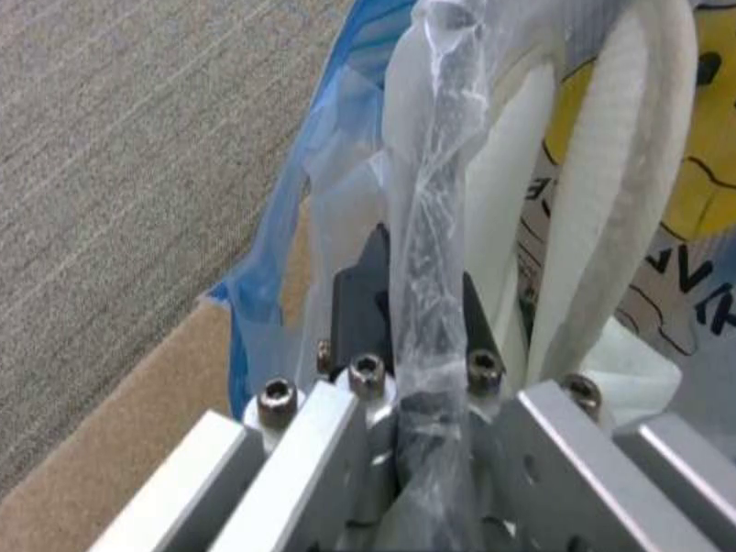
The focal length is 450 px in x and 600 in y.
(1) Point (183, 248) is how far from the camera?
A. 121 inches
B. 37 inches
C. 20 inches
D. 67 inches
Solution: C.
(2) Let me know the depth of point (152, 260).
A. 20 inches
B. 14 inches
Solution: A.
(3) Would you say point (91, 352) sits under 10 inches away from the camera?
A. No
B. Yes
Solution: A.
(4) How far into the scene is point (87, 117), counting from the camera?
A. 12 inches
B. 23 inches
Solution: B.
(5) How far does the camera sit from point (212, 344)?
A. 11 inches
B. 19 inches
Solution: B.
